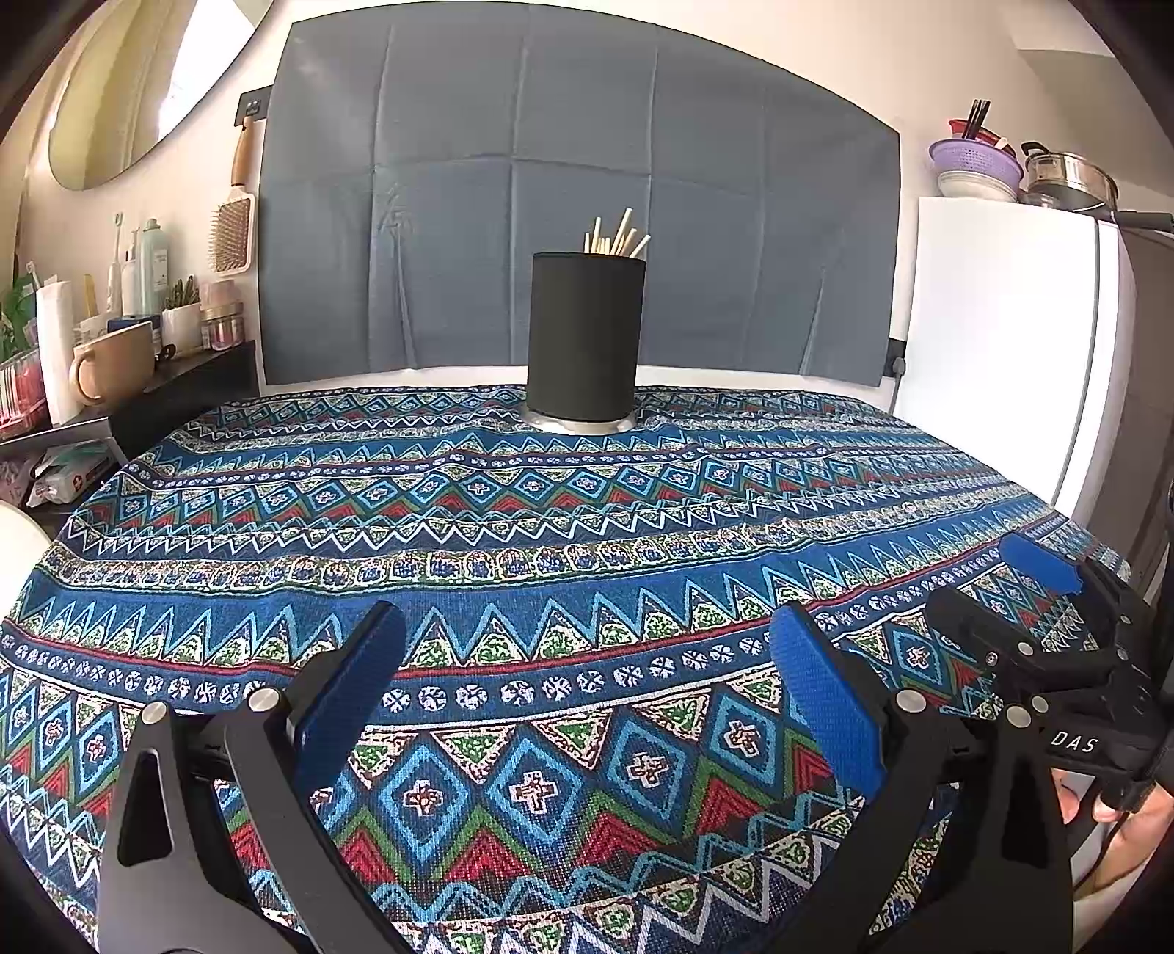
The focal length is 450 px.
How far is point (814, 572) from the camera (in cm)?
23.4
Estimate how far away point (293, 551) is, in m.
0.212
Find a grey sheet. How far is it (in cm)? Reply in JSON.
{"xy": [438, 144], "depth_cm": 47.5}
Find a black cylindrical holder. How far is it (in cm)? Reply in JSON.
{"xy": [585, 299], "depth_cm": 37.1}
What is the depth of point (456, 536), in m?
0.246
